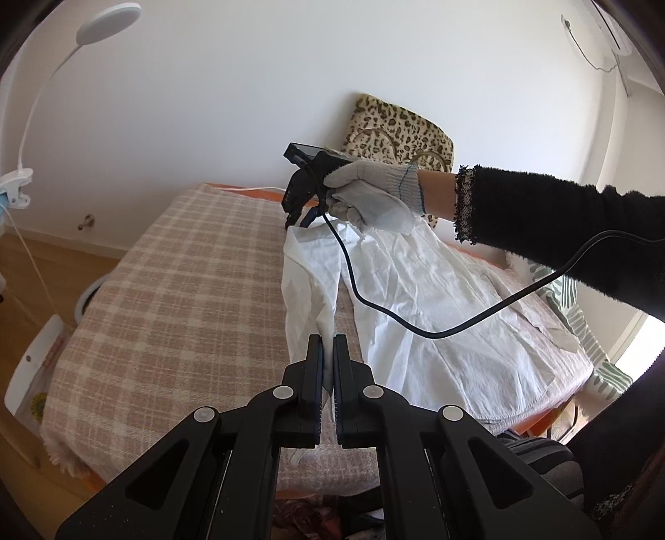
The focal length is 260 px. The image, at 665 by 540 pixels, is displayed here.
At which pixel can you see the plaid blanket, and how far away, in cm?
(187,291), 24.8 cm

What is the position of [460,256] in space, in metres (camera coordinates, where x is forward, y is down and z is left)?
(0.667, -0.057, -0.384)

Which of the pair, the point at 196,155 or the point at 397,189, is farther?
the point at 196,155

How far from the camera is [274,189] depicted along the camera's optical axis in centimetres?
66.9

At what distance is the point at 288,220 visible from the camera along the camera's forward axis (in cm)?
39.5

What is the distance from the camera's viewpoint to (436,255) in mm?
585

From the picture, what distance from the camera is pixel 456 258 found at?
0.585 meters

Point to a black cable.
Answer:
[433, 335]

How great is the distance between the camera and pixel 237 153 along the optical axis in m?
0.615

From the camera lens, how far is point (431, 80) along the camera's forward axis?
0.554 metres

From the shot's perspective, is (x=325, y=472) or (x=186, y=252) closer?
(x=325, y=472)

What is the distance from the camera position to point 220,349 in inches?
8.06

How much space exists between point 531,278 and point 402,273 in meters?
0.800

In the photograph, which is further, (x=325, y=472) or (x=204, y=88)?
(x=204, y=88)

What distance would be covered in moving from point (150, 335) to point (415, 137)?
75.8 cm

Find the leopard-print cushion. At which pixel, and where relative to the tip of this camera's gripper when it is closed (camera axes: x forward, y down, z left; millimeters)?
(399, 129), offset (485, -448, -203)

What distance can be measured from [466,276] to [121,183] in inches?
39.78

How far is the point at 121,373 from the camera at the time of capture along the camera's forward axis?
0.145 m

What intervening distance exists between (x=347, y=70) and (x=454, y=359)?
0.721m

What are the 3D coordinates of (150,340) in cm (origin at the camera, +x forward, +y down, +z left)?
(18.2, 5.8, 15.7)

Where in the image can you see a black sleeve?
(561,233)
